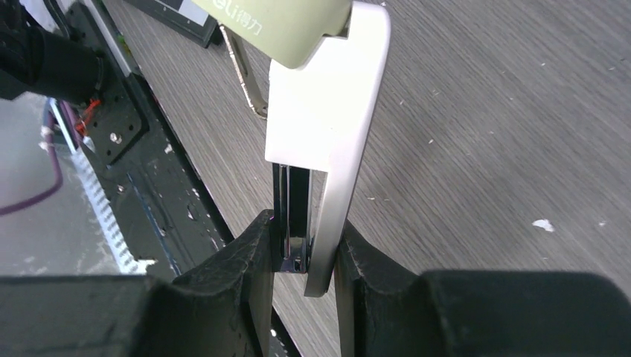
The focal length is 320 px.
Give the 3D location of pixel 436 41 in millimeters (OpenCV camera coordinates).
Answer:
(86, -97, 219)

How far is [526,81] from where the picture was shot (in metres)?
0.197

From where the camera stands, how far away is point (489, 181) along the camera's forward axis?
7.97 inches

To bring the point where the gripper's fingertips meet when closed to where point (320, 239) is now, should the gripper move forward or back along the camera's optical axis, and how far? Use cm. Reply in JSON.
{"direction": "back", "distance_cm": 4.5}

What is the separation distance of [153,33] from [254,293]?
1.136ft

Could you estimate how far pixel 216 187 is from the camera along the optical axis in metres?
0.288

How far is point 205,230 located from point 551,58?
11.20 inches

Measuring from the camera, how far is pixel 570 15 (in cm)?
19.0

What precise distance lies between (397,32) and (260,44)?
7.45 inches

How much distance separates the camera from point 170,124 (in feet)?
1.055

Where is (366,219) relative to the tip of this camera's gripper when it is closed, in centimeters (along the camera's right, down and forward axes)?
(4.3, 0.8, 8.3)

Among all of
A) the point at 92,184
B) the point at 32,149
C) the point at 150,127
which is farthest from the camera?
the point at 32,149

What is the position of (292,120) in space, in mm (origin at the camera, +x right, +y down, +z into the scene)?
(-5, -16, 84)

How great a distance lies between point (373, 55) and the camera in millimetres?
74

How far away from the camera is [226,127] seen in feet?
0.940

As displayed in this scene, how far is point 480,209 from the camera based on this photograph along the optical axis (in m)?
0.204

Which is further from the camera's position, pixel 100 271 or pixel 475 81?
pixel 100 271

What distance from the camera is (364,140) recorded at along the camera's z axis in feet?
0.278

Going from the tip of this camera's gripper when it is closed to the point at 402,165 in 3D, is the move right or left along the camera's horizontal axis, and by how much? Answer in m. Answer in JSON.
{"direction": "right", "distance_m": 0.067}

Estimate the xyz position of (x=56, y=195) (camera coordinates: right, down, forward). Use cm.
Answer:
(-30.2, 1.6, 37.7)

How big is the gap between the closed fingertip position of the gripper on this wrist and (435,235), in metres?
0.108

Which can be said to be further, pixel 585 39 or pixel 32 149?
pixel 32 149

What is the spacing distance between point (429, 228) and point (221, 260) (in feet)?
0.537

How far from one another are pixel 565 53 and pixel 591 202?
0.292 feet

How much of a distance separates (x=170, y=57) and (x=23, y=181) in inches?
10.75

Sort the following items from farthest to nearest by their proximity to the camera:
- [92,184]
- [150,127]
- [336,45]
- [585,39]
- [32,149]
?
[32,149] > [92,184] > [150,127] > [585,39] > [336,45]

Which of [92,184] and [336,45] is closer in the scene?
[336,45]
